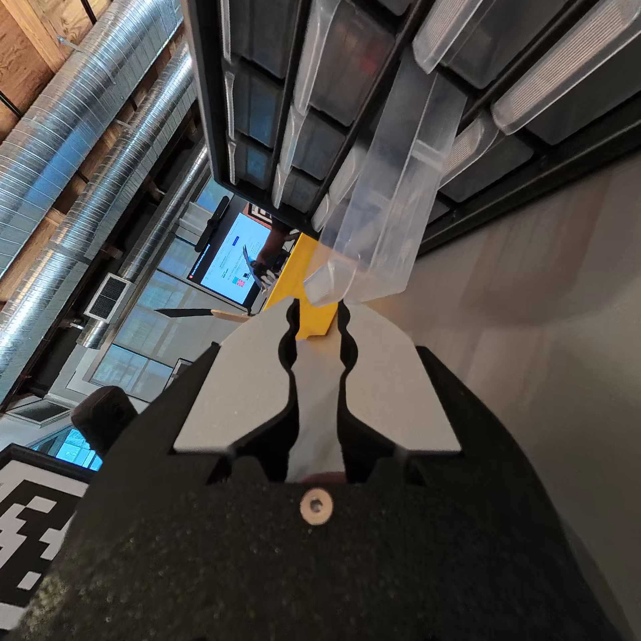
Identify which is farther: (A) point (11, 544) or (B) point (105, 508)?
(A) point (11, 544)

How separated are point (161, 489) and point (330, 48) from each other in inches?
7.49

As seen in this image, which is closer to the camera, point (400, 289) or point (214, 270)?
point (400, 289)

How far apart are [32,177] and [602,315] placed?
10.985ft

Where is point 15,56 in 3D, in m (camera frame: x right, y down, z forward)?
(-2.491, -2.153, 2.197)

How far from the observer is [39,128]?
2082 mm

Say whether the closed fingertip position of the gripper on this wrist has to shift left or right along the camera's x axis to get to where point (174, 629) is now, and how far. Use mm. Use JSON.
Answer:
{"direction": "left", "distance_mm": 19}

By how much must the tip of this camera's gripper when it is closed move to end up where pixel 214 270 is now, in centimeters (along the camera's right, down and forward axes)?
(-144.2, -66.5, 351.8)

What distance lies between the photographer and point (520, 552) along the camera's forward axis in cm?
4.7

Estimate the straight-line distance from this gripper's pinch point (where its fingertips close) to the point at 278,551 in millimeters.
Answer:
110

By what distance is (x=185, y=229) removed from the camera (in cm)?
472.2

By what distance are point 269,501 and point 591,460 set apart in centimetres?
10.1

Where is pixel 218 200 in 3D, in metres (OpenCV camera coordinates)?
(-1.816, -2.136, 4.772)

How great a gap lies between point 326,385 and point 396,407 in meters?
0.263

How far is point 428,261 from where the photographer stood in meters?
0.239

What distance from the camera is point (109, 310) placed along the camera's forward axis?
12.419 ft

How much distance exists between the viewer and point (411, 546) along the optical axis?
0.146 feet

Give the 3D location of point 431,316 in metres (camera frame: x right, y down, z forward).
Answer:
(0.081, -0.003, 0.197)

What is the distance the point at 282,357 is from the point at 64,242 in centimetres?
380.9

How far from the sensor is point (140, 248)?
3957mm

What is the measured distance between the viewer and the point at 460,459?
0.061m

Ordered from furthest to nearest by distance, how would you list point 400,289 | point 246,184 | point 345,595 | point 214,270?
point 214,270
point 246,184
point 400,289
point 345,595

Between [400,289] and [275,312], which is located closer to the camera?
[275,312]

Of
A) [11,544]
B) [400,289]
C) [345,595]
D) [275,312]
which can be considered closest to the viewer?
[345,595]

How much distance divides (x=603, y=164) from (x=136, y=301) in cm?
529.4

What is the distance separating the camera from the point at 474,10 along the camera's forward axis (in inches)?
3.66

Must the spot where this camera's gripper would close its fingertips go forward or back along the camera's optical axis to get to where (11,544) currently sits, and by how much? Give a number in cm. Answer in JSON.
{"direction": "forward", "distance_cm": 30.2}
